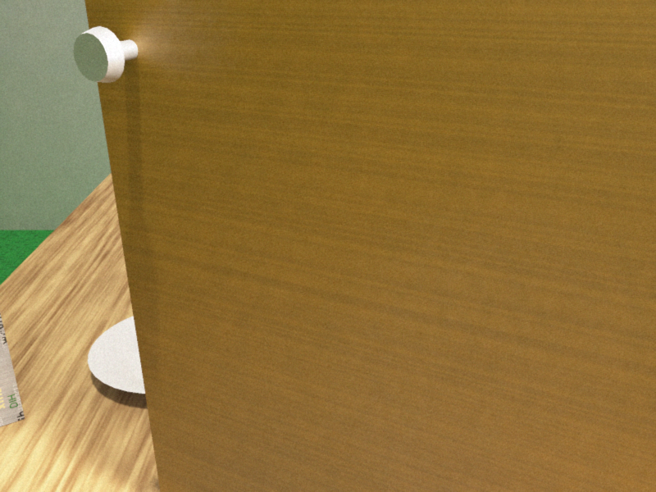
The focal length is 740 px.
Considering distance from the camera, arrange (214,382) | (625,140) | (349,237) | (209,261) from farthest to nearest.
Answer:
(214,382) → (209,261) → (349,237) → (625,140)

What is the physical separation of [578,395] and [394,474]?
0.120 meters

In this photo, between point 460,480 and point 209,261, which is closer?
point 460,480

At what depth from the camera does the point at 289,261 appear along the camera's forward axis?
1.270 ft

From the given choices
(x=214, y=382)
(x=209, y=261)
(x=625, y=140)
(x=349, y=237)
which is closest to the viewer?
(x=625, y=140)

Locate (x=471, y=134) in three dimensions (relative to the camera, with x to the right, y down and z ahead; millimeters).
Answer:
(60, -47, 311)

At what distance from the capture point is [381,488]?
0.412 m

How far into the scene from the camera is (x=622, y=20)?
26.7cm

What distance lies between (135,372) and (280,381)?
317mm

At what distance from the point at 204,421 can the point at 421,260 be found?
0.204 m

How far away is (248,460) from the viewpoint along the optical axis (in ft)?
1.518

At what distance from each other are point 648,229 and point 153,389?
1.070ft

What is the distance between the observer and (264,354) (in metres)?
0.422

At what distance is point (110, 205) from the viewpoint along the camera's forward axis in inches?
45.37

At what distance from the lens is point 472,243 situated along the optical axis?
32.9 cm

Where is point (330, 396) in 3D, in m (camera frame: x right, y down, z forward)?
(0.001, 0.083, 0.407)

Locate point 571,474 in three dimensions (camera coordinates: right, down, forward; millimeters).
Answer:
(113, 107, 346)

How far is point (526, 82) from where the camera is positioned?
0.958ft

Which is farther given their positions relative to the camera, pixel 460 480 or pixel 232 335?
pixel 232 335

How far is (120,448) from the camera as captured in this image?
1.972ft

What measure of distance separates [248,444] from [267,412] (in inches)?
1.32

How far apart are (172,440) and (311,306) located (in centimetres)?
17.3
